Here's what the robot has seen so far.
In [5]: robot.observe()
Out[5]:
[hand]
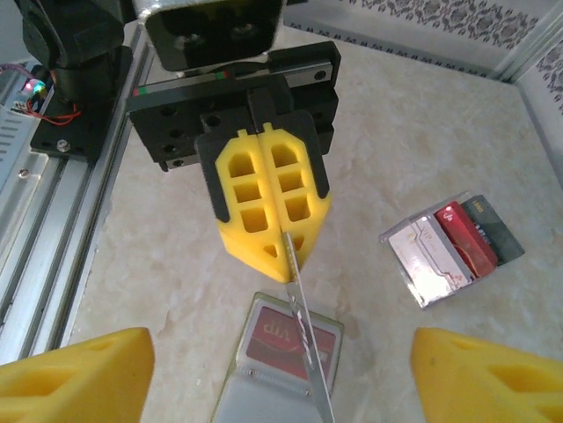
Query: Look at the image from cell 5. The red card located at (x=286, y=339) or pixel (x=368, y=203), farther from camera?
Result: Pixel (x=368, y=203), it's more distant.
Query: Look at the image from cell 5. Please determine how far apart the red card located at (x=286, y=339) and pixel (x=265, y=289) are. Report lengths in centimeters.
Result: Somewhere around 5.9 cm.
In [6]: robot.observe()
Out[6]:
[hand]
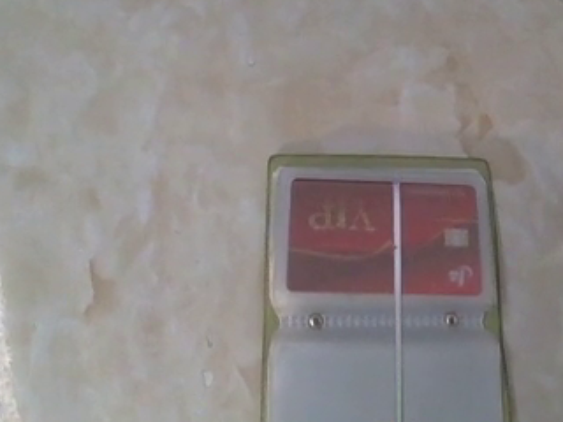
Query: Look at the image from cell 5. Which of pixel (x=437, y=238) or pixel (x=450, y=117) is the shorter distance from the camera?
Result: pixel (x=437, y=238)
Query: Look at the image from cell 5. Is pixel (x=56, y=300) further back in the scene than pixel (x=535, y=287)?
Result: Nope
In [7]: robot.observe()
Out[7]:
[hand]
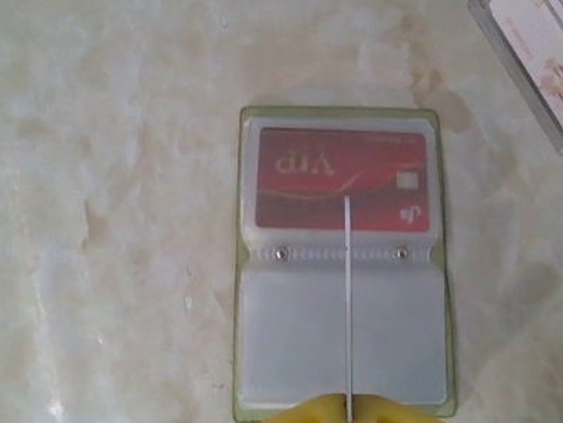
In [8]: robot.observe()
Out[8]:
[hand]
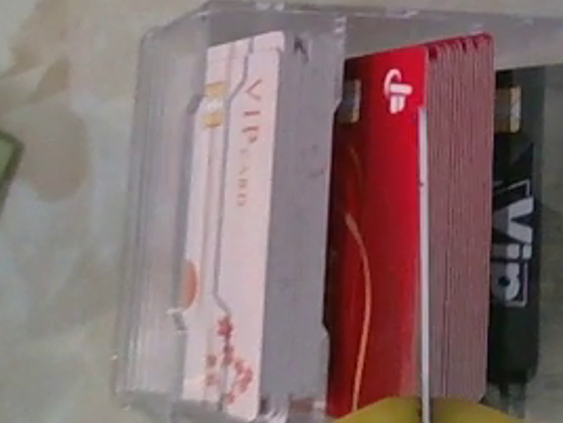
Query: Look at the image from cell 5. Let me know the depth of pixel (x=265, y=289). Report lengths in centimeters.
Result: Around 38.2 cm.
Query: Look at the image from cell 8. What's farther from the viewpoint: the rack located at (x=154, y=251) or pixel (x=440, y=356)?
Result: The farther one is the rack located at (x=154, y=251).
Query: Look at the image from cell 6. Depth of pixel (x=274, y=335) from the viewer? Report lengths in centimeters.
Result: 30.1 cm, roughly.
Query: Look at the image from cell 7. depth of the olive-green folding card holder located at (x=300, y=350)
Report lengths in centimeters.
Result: 26.5 cm.
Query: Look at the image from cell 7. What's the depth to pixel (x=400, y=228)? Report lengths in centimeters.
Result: Close to 27.3 cm.
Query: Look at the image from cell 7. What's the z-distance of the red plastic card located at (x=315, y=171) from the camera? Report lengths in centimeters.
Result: 28.3 cm or so.
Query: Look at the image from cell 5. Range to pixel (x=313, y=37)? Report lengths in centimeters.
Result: Roughly 62.5 cm from the viewpoint.
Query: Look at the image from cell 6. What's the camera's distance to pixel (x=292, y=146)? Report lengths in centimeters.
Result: Close to 33.5 cm.
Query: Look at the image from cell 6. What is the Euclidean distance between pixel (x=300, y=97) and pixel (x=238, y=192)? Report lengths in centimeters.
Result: It's about 5.7 cm.
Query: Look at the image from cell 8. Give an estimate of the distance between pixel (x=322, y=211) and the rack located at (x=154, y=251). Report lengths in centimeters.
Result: The distance is about 6.8 cm.
